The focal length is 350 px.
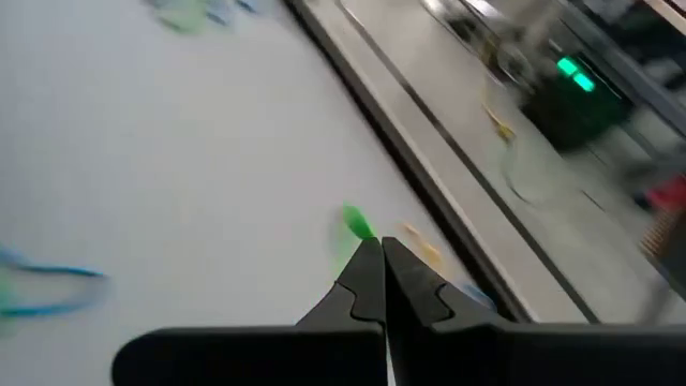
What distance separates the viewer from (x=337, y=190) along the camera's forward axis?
33.5cm

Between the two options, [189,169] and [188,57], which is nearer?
[189,169]

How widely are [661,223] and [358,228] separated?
10.477ft

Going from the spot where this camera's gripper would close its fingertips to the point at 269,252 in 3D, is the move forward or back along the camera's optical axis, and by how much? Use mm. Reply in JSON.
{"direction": "forward", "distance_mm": 167}

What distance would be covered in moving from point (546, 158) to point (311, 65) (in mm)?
2378

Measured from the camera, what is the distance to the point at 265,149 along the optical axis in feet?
1.072

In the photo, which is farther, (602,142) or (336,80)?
(602,142)

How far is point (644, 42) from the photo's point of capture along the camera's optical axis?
7.725ft

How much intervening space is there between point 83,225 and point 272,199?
0.439 ft

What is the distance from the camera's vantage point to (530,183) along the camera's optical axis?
2.101m

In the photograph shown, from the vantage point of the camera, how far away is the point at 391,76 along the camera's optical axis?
2.099m

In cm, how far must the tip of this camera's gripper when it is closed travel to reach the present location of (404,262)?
2.3

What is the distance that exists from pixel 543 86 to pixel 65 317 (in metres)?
2.960

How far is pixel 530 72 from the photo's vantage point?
8.903 ft

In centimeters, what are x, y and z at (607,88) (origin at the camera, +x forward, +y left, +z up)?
(239.3, -178.2, 73.4)

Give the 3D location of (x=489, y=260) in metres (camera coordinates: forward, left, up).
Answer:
(0.345, -0.139, -0.064)

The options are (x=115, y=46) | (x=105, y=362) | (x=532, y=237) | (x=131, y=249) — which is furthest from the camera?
(x=532, y=237)

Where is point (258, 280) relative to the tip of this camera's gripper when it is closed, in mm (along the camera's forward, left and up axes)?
(153, 78, -45)

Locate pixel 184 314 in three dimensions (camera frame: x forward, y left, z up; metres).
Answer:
(0.230, 0.108, -0.079)

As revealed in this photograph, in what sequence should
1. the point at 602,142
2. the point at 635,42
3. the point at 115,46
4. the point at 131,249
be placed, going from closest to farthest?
the point at 131,249, the point at 115,46, the point at 635,42, the point at 602,142

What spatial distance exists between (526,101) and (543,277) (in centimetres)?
148.3

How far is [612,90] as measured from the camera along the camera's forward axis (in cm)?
238.7

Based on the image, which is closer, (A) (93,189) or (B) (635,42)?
(A) (93,189)

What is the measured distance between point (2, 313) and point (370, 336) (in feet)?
0.836

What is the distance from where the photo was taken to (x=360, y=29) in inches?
88.53

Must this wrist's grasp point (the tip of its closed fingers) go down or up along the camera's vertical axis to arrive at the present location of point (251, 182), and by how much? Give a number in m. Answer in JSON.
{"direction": "up", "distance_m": 0.029}

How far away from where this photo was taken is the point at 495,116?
2373 millimetres
